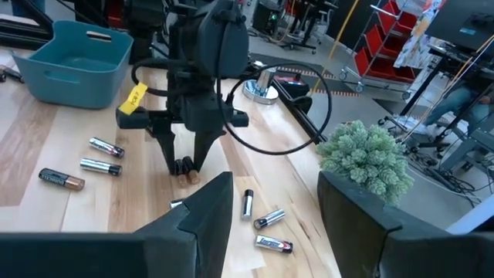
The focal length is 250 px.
How far apart are the fingertips and the dark copper-ended battery seen at <49, 174> in millimetres? Use a full sentence.
The separation between the fingertips and the dark copper-ended battery seen at <49, 174> measures 317 millimeters.
Along the viewing direction, how far away is the dark cylindrical battery seen at <103, 146> in millimetres? Use a full sentence.
The dark cylindrical battery seen at <103, 146> has a depth from the camera of 361 millimeters.
Do I correct left or right to get aligned with the black-and-silver battery seen at <93, 165>? Use a full sentence.
In this image, the black-and-silver battery seen at <93, 165> sits on the gripper's left.
Find the depth of the black-and-silver battery seen at <93, 165>. Answer in millimetres. Use a full sentence.
The black-and-silver battery seen at <93, 165> is at a depth of 331 millimeters.
Is the dark cylindrical battery seen at <103, 146> leftward or rightward of the gripper? Use a full sentence.
Horizontally, the dark cylindrical battery seen at <103, 146> is offset from the gripper to the left.
